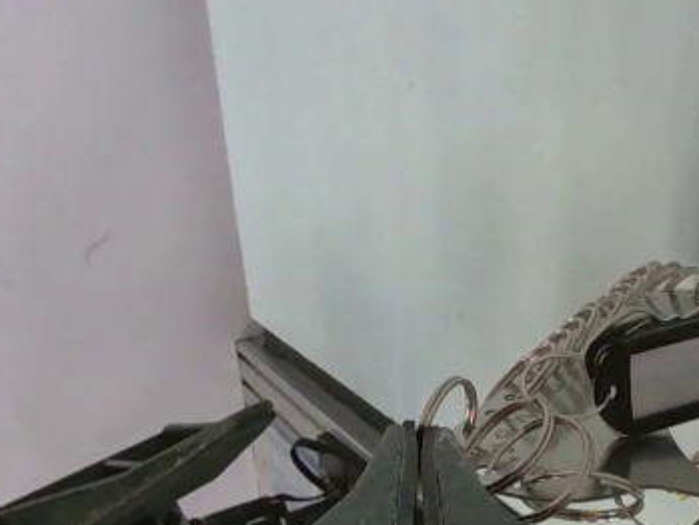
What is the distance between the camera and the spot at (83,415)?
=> 75.8 cm
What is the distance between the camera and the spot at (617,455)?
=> 17.9 cm
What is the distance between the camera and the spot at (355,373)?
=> 56.6 cm
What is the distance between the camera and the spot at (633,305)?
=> 19.0 cm
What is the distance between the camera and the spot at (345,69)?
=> 48.7 cm
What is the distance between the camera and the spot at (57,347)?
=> 73.8 cm
